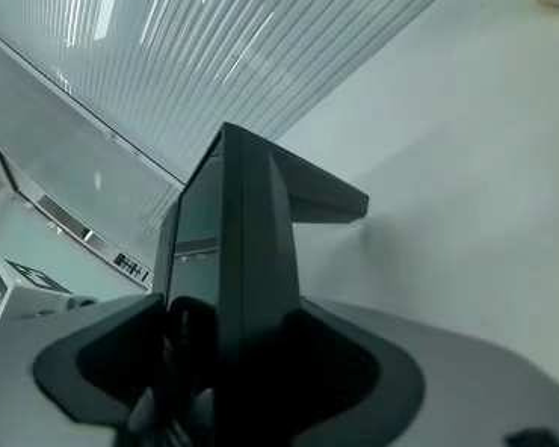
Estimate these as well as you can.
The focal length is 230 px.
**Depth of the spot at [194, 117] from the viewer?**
Maybe 474 mm.

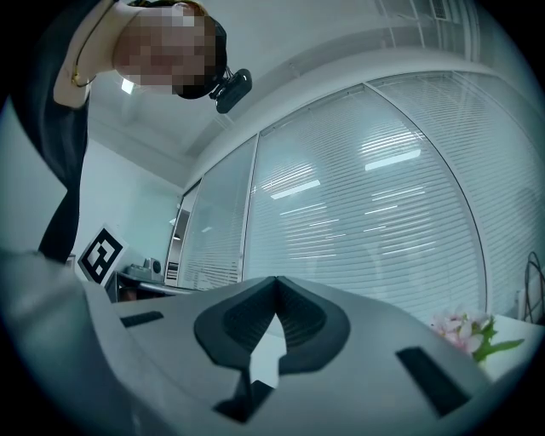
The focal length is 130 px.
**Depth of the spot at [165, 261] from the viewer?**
Maybe 1615 mm.

